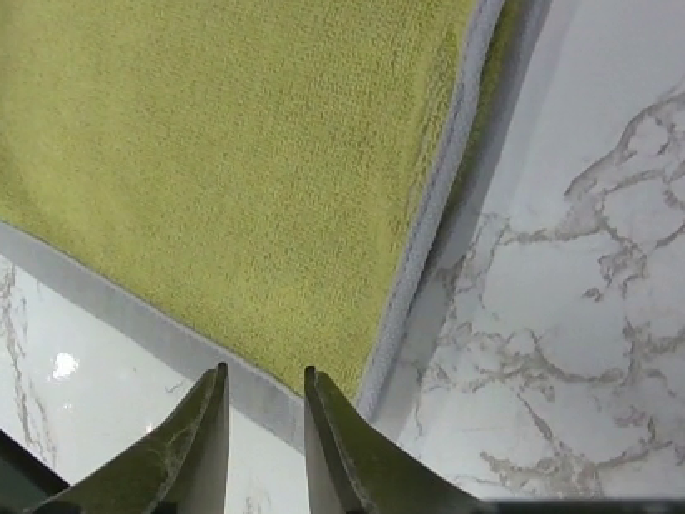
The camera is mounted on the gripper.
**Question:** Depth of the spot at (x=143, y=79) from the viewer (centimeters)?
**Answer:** 23.4 centimeters

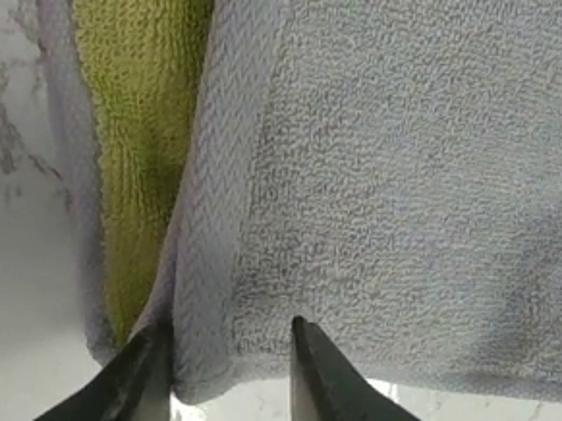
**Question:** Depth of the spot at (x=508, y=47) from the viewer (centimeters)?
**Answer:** 16.7 centimeters

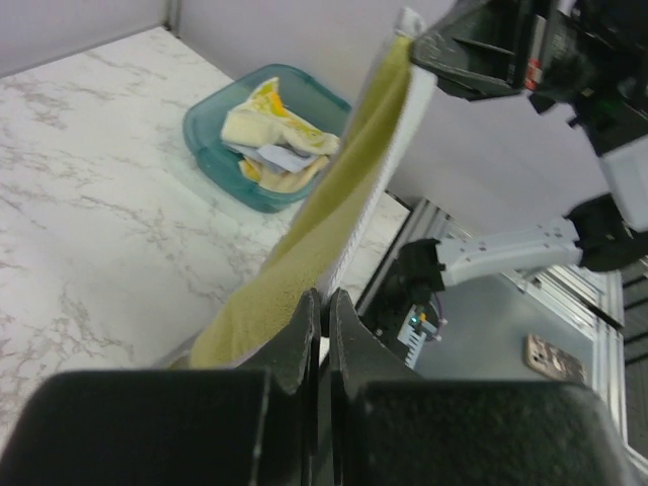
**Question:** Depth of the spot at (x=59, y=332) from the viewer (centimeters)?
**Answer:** 49.2 centimeters

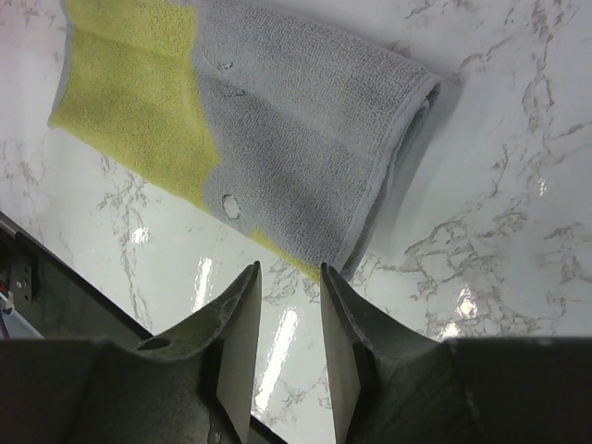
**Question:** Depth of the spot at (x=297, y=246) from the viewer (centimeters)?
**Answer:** 19.2 centimeters

